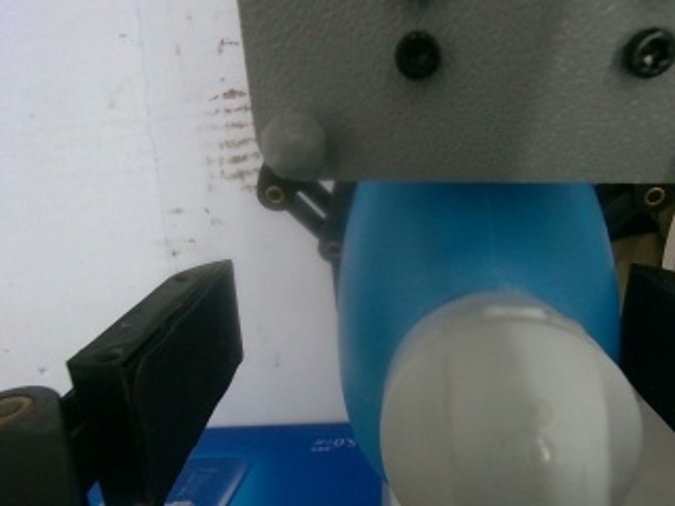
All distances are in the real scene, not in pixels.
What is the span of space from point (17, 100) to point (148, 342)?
361mm

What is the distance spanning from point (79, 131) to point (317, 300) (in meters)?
0.211

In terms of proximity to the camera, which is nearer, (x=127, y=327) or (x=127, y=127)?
(x=127, y=327)

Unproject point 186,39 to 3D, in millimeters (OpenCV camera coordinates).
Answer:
(-104, -149, 329)

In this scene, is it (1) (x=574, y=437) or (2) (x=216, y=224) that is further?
(2) (x=216, y=224)

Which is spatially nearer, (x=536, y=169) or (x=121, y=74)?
(x=536, y=169)

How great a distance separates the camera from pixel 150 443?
0.071 m

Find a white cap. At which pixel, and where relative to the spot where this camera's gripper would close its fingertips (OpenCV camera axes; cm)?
(509, 412), offset (-0.1, 1.1, -6.1)

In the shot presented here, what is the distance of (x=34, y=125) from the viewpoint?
350 mm

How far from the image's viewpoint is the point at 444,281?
0.073 m

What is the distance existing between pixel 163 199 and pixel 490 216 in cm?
31.7

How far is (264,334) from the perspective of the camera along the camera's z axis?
362 millimetres

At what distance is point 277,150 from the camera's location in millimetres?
56

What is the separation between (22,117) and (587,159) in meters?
0.400

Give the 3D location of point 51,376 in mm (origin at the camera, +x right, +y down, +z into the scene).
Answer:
(-227, 99, 388)

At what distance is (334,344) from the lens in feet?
1.173

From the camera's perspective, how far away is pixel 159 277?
1.188ft

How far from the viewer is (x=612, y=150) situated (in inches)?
2.12
